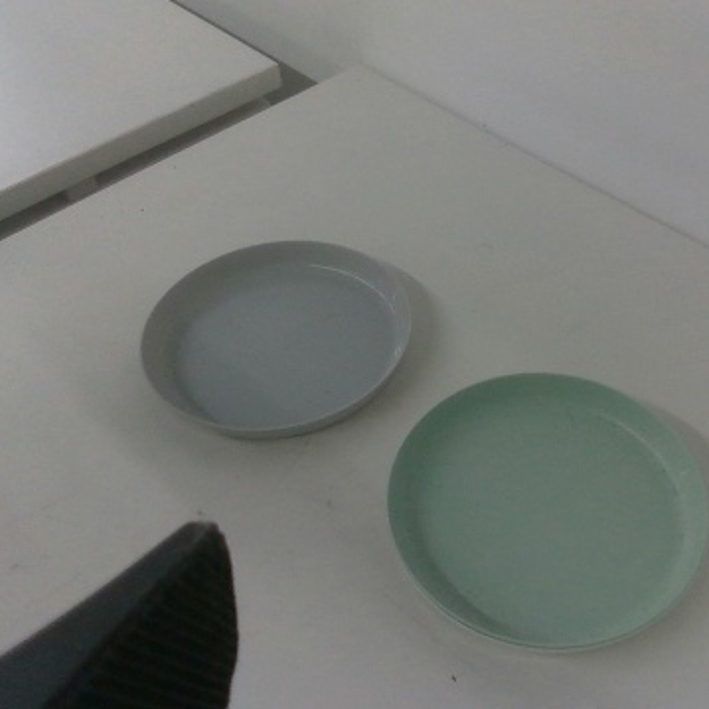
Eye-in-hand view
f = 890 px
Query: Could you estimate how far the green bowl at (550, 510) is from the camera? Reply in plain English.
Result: That's 536 mm.
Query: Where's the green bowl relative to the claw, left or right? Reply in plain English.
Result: right
